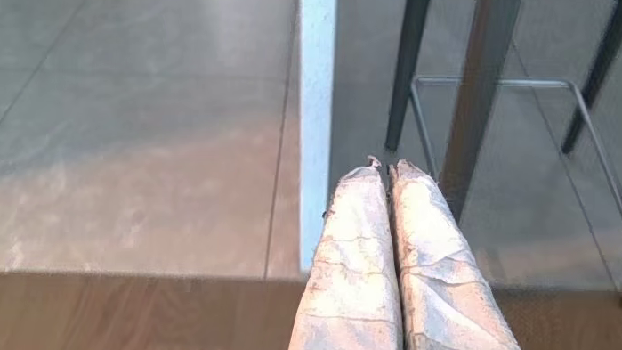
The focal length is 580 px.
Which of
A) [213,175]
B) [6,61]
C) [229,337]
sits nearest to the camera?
[229,337]

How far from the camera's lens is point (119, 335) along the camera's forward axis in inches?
35.27

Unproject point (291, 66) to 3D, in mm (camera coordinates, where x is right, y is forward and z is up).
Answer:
(-47, 1484, 271)

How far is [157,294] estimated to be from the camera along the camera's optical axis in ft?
3.127

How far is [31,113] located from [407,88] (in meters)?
0.822

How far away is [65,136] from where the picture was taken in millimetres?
1253

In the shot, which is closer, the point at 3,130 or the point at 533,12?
the point at 3,130

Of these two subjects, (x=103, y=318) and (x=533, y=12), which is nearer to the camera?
(x=103, y=318)

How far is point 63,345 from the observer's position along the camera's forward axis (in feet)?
2.894

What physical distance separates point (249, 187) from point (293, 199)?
0.304 ft

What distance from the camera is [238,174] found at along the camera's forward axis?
3.859 feet

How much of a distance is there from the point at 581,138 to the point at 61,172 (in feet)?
3.659

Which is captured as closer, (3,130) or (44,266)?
(44,266)

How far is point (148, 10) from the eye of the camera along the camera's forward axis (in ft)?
5.540

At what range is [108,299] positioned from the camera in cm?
94.4

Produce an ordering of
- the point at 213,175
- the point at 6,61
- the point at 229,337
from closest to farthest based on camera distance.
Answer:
the point at 229,337 → the point at 213,175 → the point at 6,61

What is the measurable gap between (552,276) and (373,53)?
30.71 inches

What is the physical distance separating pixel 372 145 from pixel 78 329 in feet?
2.237

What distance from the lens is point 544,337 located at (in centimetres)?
90.2

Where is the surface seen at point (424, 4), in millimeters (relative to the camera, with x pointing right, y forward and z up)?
(197, 1017, 293)

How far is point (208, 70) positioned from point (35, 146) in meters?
0.444

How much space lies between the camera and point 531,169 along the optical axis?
3.970 ft

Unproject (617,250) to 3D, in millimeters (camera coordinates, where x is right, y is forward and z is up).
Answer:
(571, 1043, -141)
